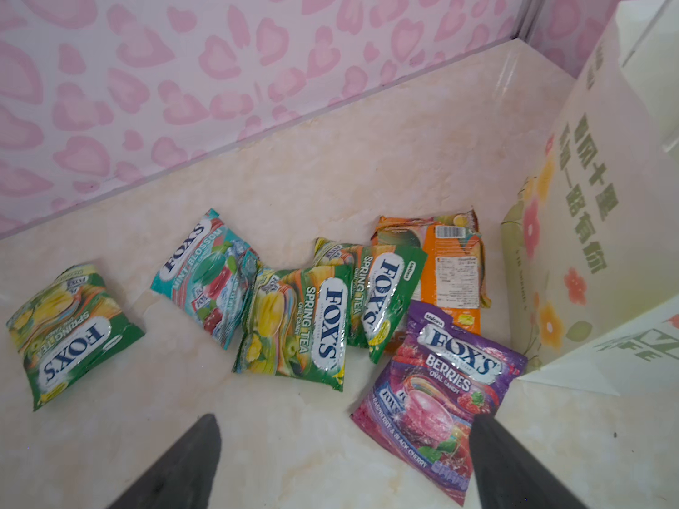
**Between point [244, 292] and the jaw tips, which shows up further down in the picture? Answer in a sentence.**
In the picture, the jaw tips appear further down.

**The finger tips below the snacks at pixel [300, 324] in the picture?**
Yes.

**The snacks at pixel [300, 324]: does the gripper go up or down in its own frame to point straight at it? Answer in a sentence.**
To aim directly at the snacks at pixel [300, 324], the end effector must shift, in its own frame, down.

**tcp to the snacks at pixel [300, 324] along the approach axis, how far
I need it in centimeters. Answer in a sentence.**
In the pointing direction, the distance still to close between the jaws and the snacks at pixel [300, 324] is 22.4 centimeters.

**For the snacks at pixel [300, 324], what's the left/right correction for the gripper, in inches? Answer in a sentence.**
Relative to the jaws, the side-to-side position of the snacks at pixel [300, 324] is 1.8 inches left.

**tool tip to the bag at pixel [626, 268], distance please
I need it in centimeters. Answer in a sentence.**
The separation between the fingertips and the bag at pixel [626, 268] measures 21.1 centimeters.

